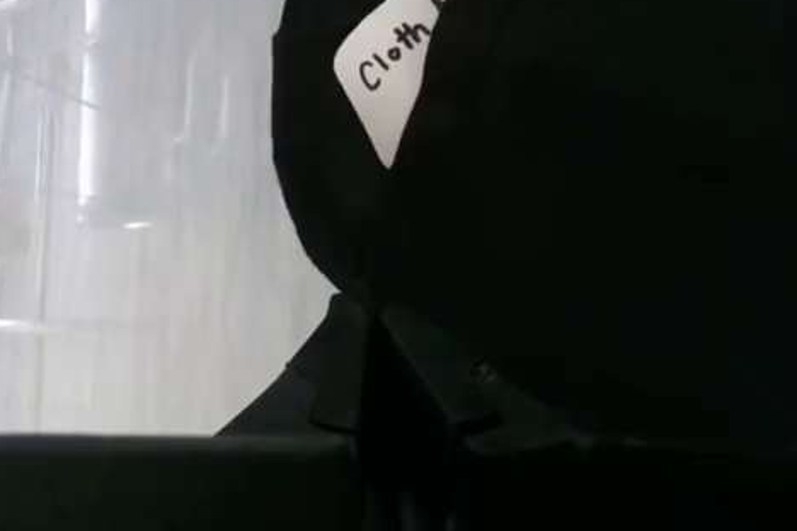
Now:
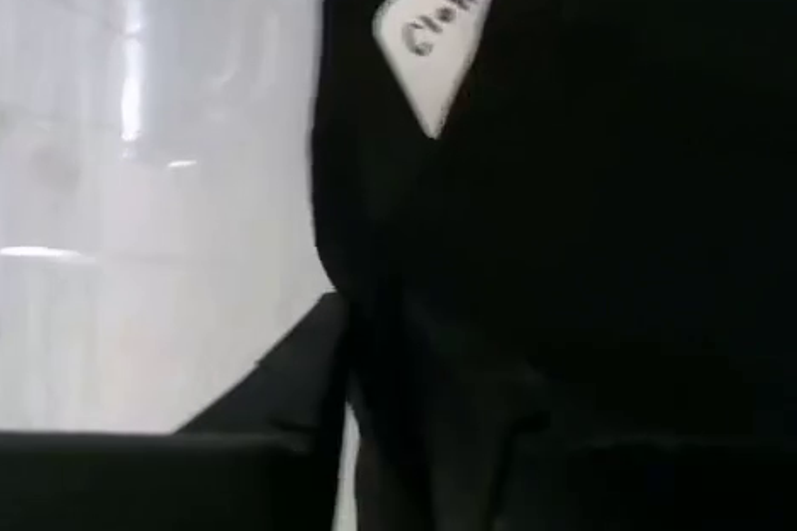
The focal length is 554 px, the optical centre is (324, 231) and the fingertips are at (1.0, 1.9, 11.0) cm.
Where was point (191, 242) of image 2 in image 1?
[148, 306]
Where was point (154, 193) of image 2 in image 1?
[110, 256]
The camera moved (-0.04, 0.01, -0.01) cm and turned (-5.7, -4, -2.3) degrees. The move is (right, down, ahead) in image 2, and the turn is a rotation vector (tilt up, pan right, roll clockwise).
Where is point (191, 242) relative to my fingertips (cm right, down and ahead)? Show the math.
Match in image 1: (148, 306)
Lens distortion: small
Corrected for the turn = (148, 306) rotated by (5.7, 4, 2.3) degrees = (189, 243)
Shift in x = 189 - 191 = -2 px, too small to triangulate
Depth by eye: about 16.6 cm
Right of the camera = (x - centre x) * depth / focal length = (191 - 324) * 16.6 / 554 = -4.0 cm
Down from the camera = (y - centre y) * depth / focal length = (242 - 231) * 16.6 / 554 = 0.3 cm
From the fingertips = (right, down, depth) - fingertips = (-4.0, 0.3, 16.6) - (1.0, 1.9, 11.0) = (-5.0, -1.6, 5.6) cm
Is that point where the fingertips would close? no
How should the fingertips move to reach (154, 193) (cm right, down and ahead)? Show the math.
Match in image 1: (110, 256)
Lens distortion: small
Corrected for the turn = (110, 256) rotated by (5.7, 4, 2.3) degrees = (153, 193)
Shift in x = 153 - 154 = -1 px, too small to triangulate
Depth by eye: about 17.6 cm
Right of the camera = (x - centre x) * depth / focal length = (154 - 324) * 17.6 / 554 = -5.4 cm
Down from the camera = (y - centre y) * depth / focal length = (193 - 231) * 17.6 / 554 = -1.2 cm
From the fingertips = (right, down, depth) - fingertips = (-5.4, -1.2, 17.6) - (1.0, 1.9, 11.0) = (-6.4, -3.1, 6.6) cm
Is that point where the fingertips would close? no
